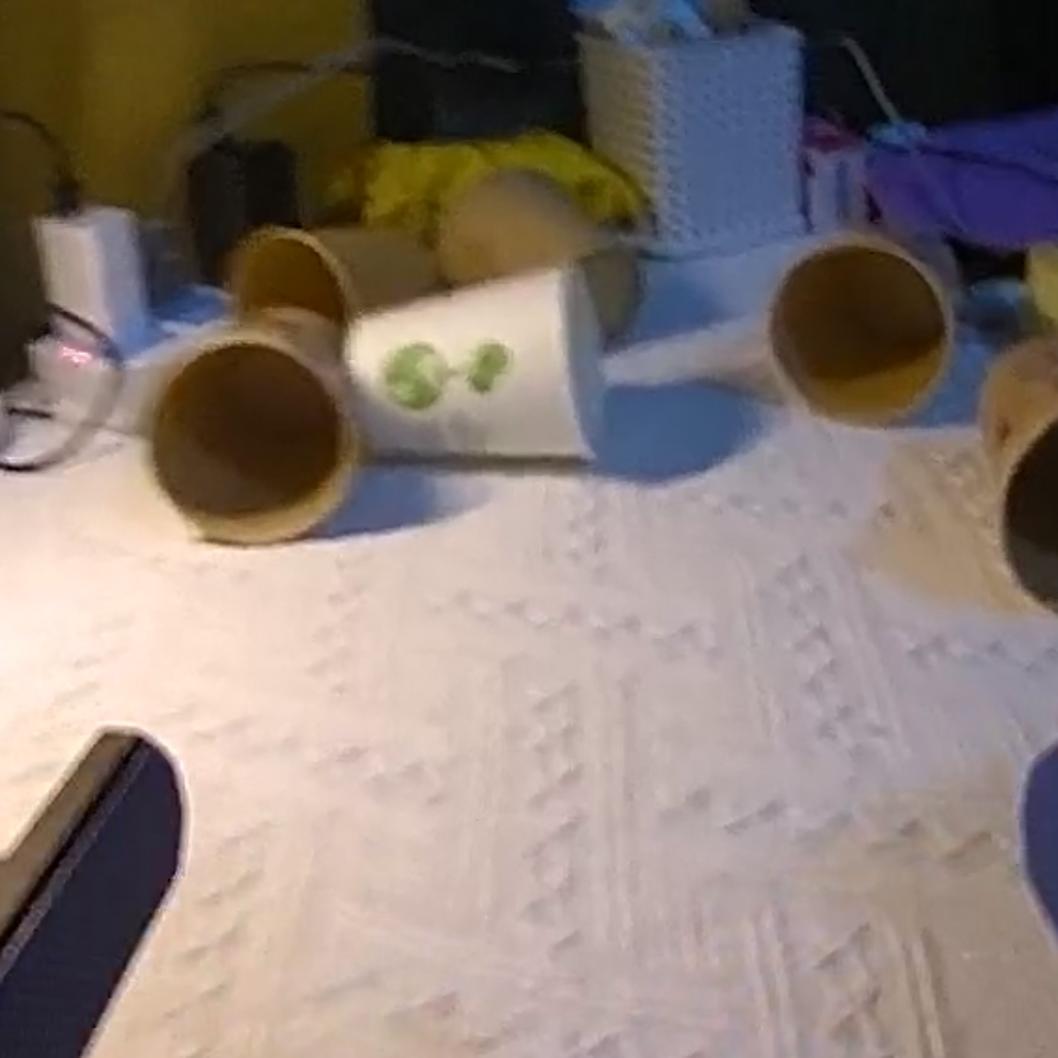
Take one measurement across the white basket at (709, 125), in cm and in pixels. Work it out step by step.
True size: about 11.2 cm
Edges: (691, 43), (699, 251)
Apparent size = sqrt((699 - 691)^2 + (251 - 43)^2) = 208 px
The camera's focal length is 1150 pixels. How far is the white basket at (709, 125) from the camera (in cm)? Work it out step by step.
Depth = focal length * true size / apparent size = 1150 * 11.2 / 208 = 61.9 cm
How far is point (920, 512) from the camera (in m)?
0.377
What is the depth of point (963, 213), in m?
0.574
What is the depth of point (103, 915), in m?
0.091
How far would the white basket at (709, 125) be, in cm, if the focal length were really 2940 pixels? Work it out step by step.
Depth = focal length * true size / apparent size = 2940 * 11.2 / 208 = 158.3 cm
